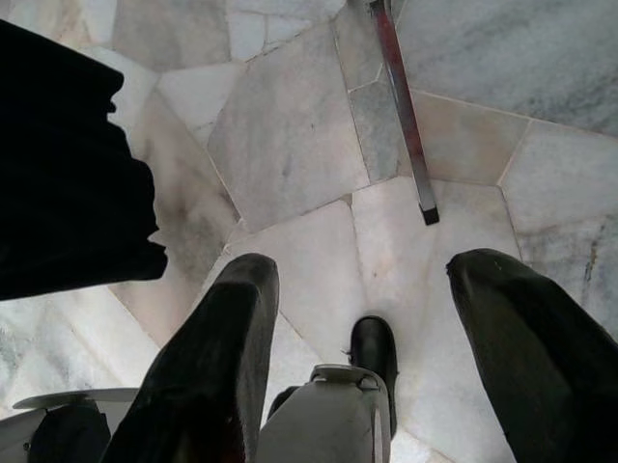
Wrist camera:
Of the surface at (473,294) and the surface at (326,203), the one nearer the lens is the surface at (473,294).
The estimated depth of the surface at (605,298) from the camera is 0.568 meters.
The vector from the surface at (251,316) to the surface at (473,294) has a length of 0.050 meters.
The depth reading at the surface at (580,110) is 0.593 meters.
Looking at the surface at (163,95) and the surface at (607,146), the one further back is the surface at (163,95).
